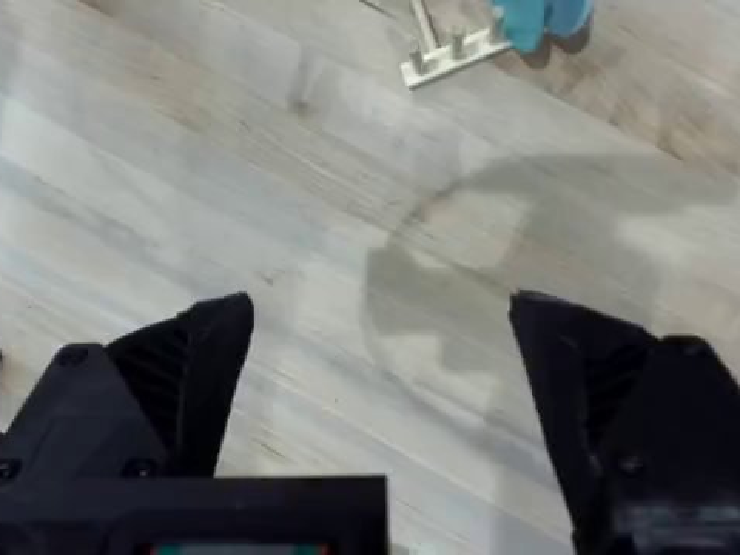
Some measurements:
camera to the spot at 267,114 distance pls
411 millimetres
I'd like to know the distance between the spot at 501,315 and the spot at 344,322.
117 millimetres
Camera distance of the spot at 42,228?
459 millimetres
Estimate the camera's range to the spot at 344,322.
428 millimetres
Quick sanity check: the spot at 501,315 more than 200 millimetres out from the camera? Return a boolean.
True
